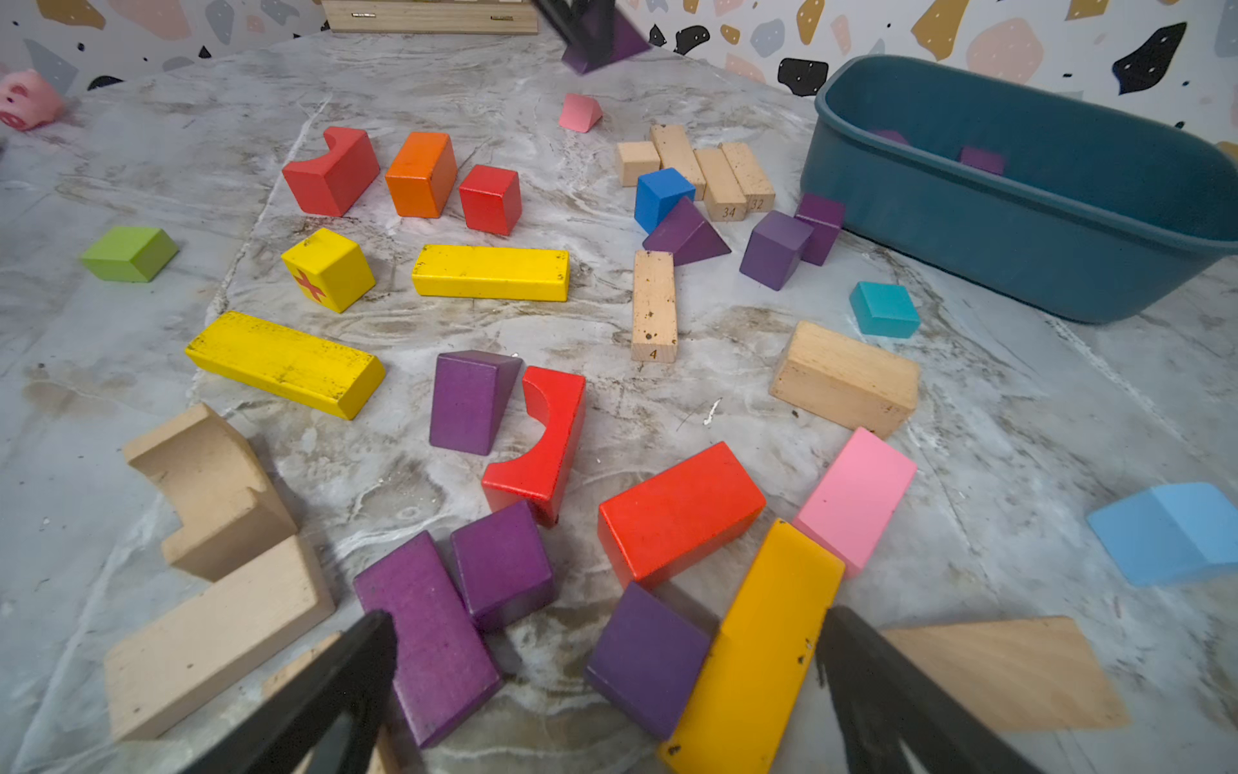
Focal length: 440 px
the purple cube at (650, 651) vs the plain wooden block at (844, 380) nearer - the purple cube
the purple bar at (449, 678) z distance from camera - 140 millimeters
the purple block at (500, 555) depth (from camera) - 148 millimeters
